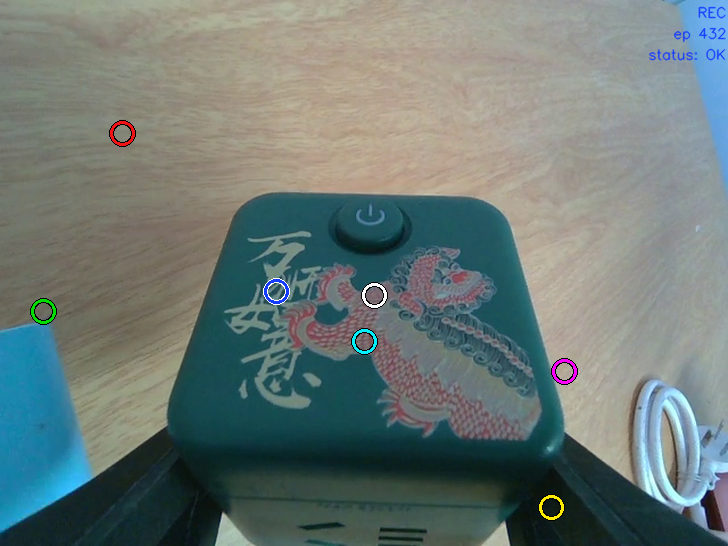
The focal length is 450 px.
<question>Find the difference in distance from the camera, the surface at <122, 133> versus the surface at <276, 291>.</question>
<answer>6.5cm</answer>
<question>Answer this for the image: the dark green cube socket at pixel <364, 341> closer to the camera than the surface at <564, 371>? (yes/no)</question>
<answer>yes</answer>
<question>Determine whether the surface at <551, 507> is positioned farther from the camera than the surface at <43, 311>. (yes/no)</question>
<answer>no</answer>
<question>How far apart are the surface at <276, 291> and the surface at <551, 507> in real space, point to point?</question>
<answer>5.4cm</answer>
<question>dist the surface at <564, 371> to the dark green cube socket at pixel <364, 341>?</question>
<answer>26.1cm</answer>
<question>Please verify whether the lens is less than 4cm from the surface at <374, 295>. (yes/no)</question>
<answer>no</answer>
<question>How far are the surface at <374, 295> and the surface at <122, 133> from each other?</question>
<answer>11.1cm</answer>
